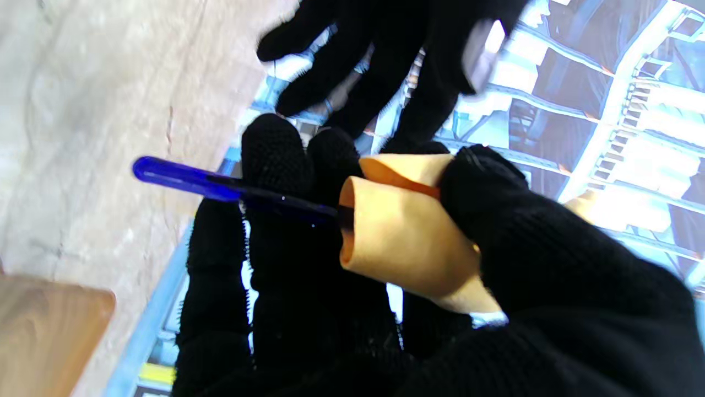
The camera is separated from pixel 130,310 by 36 centimetres.
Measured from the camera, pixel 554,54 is 67 centimetres away.
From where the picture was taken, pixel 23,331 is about 21 centimetres away.
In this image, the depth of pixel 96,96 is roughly 22 centimetres.
